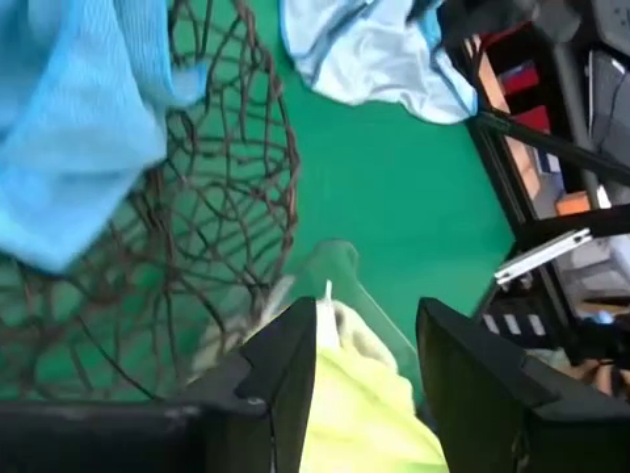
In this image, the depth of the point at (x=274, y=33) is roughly 17.1 in.
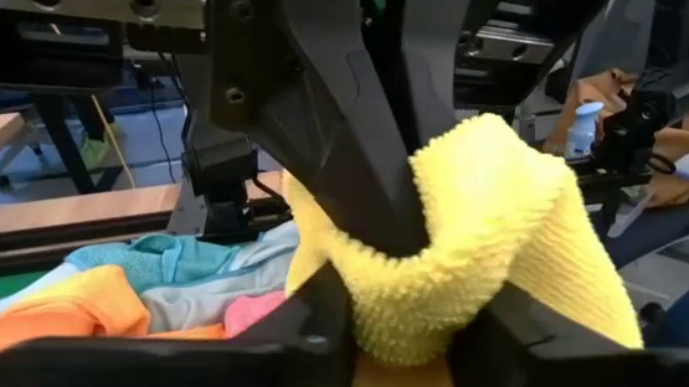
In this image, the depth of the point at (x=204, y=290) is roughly 15.4 in.
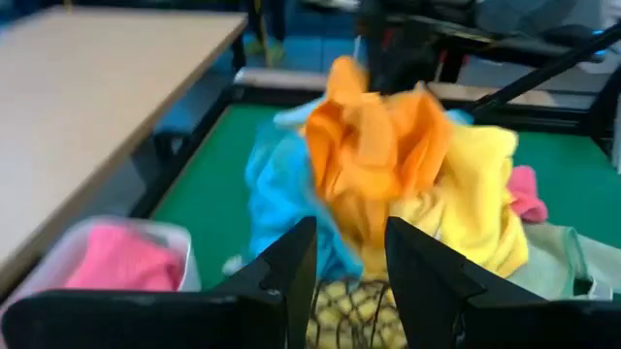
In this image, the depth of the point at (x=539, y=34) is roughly 29.8 in.
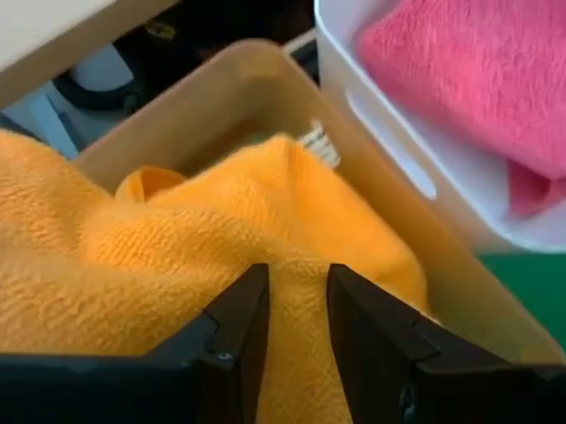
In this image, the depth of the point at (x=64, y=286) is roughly 3.4 in.
